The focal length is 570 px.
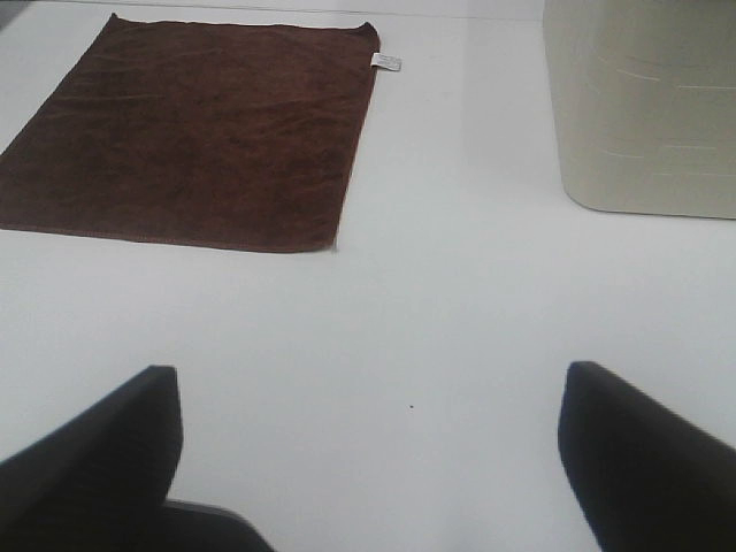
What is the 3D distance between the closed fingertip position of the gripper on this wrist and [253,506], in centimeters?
25.3

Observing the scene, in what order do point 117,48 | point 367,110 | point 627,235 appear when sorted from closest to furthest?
1. point 627,235
2. point 367,110
3. point 117,48

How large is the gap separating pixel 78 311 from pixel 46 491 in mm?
395

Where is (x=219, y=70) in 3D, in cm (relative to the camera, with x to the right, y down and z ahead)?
(-15.8, -19.7, 61.3)

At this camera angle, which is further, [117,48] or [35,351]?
[117,48]

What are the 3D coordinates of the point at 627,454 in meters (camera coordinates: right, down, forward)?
(0.042, 0.032, 0.095)

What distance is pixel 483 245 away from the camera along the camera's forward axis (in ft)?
1.485

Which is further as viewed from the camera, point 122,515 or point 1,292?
point 1,292

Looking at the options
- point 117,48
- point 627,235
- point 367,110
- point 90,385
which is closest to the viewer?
point 90,385

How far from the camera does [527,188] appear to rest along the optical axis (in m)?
0.491

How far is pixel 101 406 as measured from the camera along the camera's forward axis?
0.322 ft

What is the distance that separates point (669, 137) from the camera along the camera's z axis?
0.402 metres

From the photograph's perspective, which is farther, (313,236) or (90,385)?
(313,236)

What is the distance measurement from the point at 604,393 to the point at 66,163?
54.3 cm

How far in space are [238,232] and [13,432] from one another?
20.4 centimetres

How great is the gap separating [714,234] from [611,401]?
1.379ft

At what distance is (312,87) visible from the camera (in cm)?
58.9

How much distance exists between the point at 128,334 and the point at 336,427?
16.8cm

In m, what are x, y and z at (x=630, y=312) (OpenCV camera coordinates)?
(0.185, 0.039, 0.409)

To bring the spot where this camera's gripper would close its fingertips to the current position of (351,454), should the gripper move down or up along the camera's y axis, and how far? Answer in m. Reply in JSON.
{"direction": "down", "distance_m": 0.090}

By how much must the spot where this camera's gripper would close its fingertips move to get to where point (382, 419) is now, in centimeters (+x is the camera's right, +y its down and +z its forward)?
(0.9, 7.2, 24.5)

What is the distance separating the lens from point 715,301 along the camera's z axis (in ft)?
1.350

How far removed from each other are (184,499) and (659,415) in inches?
12.35

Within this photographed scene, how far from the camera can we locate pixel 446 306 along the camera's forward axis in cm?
41.8

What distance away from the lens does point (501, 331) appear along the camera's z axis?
0.402 meters

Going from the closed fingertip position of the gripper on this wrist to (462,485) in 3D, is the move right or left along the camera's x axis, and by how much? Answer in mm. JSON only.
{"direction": "right", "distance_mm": 55}

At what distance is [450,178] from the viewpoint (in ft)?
1.644
